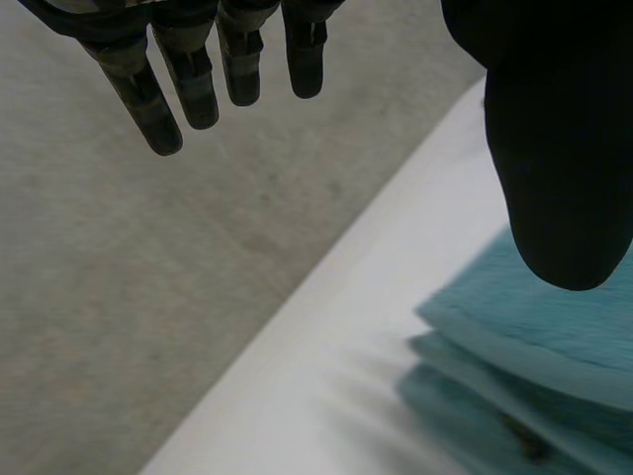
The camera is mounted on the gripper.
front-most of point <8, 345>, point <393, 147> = point <8, 345>
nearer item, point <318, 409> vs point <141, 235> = point <318, 409>
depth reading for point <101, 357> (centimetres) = 56.3
